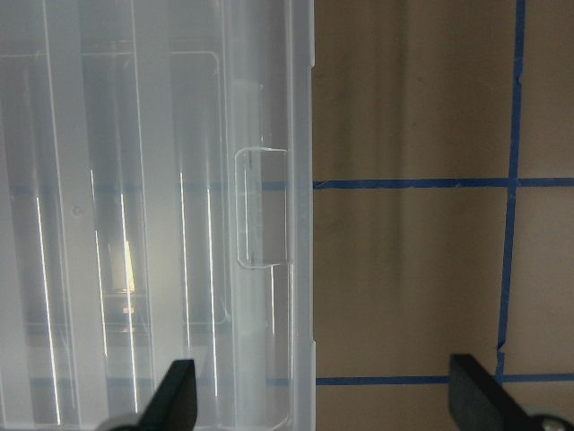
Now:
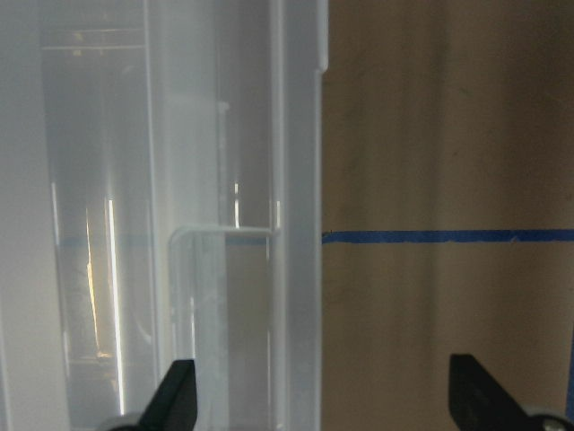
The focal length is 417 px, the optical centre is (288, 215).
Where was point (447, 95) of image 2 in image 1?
[407, 82]
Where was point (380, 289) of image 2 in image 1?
[362, 222]
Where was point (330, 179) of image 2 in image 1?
[325, 143]
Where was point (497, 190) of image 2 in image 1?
[444, 150]
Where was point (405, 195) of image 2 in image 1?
[379, 154]
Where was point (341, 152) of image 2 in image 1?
[333, 123]
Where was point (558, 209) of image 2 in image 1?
[489, 163]
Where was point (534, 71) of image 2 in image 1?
[469, 64]
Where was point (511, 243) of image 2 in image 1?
[456, 189]
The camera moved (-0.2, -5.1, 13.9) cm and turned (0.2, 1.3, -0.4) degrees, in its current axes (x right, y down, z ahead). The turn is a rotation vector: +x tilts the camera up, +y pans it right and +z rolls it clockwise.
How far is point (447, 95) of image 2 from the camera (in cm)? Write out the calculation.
Match in image 1: (407, 82)
Lens distortion: small
Without the rotation = (407, 82) rotated by (-0.2, -1.3, 0.4) degrees = (398, 85)
Disparity in x = 398 - 447 = -49 px
Pixels from centre = 398 - 288 = 110 px
Depth = (focal length * move right - pixels from centre * move ahead) / disparity = (417 * (-0.2) - 110 * 13.9) / (-49) = (-83.4 - 1529) / (-49) = -1612.4 / (-49) = 32.9 cm
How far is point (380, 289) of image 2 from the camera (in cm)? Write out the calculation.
Match in image 1: (362, 222)
Lens distortion: small
Without the rotation = (362, 222) rotated by (-0.2, -1.3, 0.4) degrees = (352, 224)
Disparity in y = 224 - 289 = -65 px
Pixels from centre = 224 - 215 = 9 px
Depth = (focal length * move down - pixels from centre * move ahead) / disparity = (417 * (-5.1) - 9 * 13.9) / (-65) = (-2126.7 - 125.1) / (-65) = -2251.8 / (-65) = 34.6 cm
